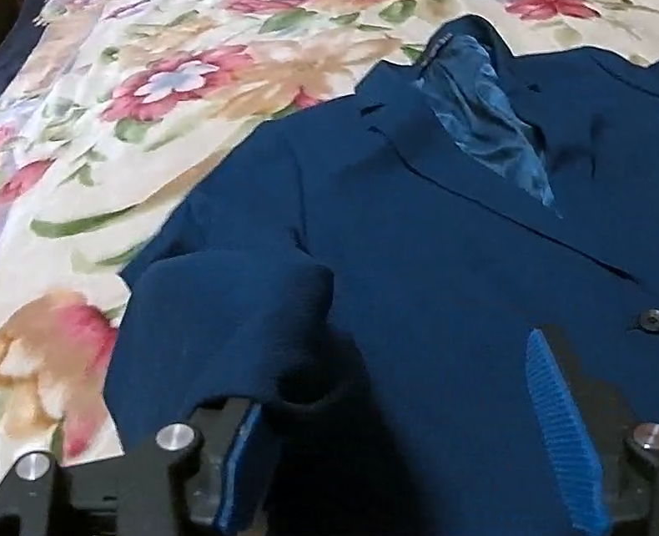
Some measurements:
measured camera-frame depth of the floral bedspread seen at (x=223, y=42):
68.4 cm
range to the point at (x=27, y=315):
36.7 cm
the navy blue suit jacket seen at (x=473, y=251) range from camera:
31.9 cm
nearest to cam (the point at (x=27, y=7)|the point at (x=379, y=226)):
the point at (x=379, y=226)
